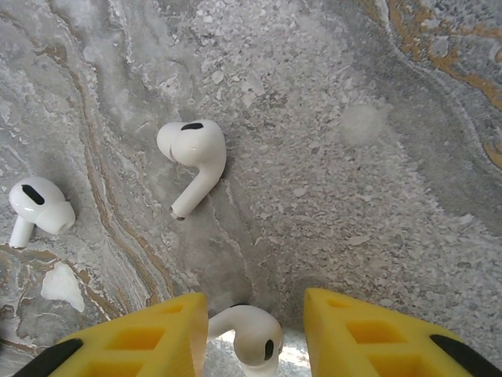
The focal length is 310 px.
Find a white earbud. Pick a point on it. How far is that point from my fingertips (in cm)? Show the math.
Where the fingertips would meet: pixel (255, 304), depth ≈ 9.3 cm
White earbud: pixel (41, 204), depth ≈ 10.8 cm
Forward = object depth - fingertip depth = 10.8 - 9.3 = 1.5 cm
Right of the fingertips ≈ -7.6 cm
Down from the fingertips ≈ -3.0 cm
Straight-line distance = sqrt(forward^2 + right^2 + down^2) = sqrt(1.5^2 + (-7.6)^2 + (-3.0)^2) = 8.3 cm
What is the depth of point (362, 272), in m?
0.093
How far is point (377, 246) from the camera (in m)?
0.092
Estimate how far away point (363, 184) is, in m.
0.091
